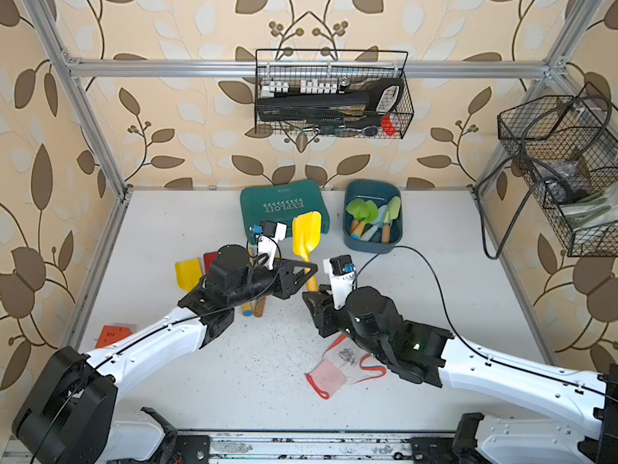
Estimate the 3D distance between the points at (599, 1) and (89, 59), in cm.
115.4
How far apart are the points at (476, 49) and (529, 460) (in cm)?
85.7
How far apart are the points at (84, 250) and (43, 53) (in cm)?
51.2
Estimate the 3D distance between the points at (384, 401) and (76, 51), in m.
1.094
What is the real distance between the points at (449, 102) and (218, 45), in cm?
62.4
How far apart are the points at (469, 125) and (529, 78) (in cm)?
17.5
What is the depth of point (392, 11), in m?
0.849
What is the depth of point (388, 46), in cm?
91.1
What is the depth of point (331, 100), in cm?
81.8
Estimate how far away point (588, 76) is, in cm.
84.6
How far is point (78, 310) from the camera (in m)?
1.016
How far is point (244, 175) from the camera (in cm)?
122.5
